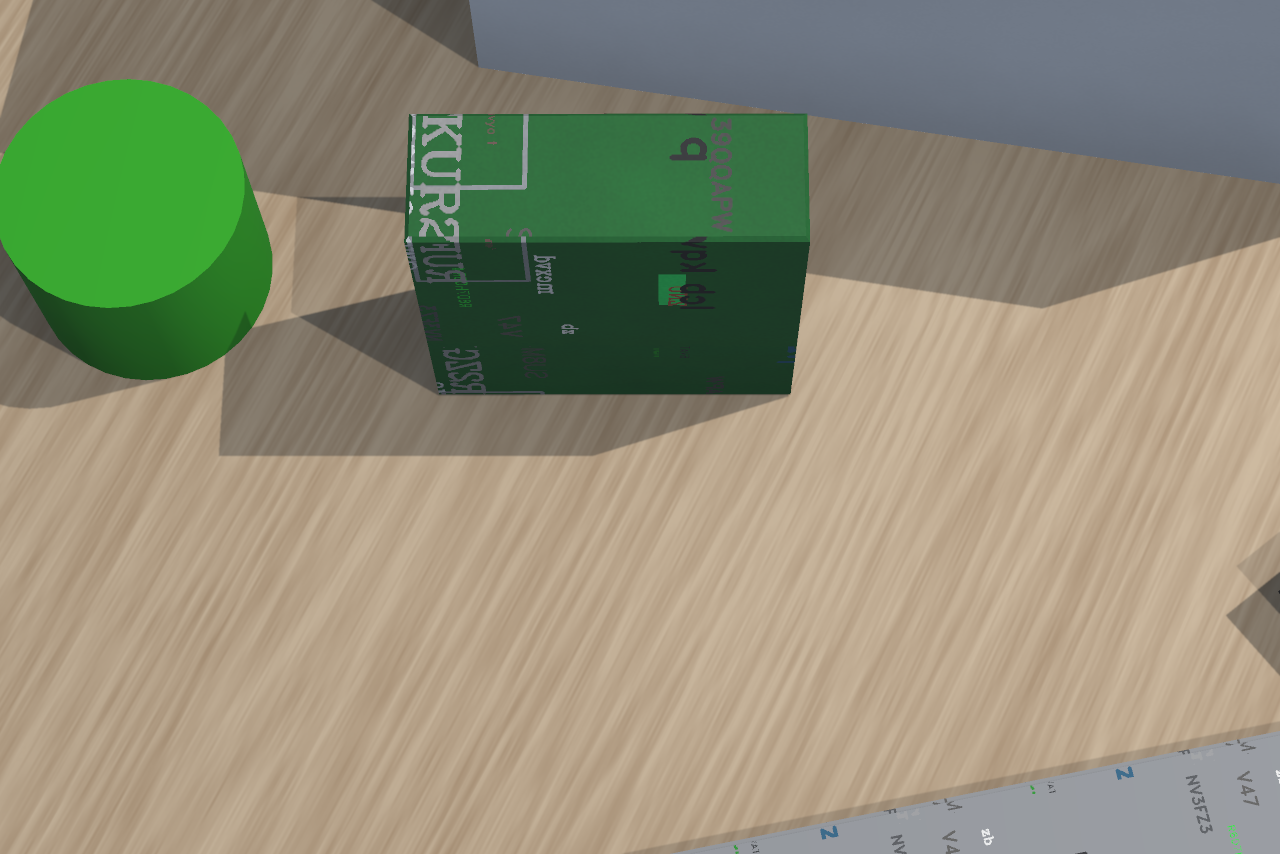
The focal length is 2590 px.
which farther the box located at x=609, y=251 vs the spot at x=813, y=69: The spot at x=813, y=69
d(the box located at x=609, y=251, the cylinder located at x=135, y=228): 102 mm
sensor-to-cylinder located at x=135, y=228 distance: 510 mm
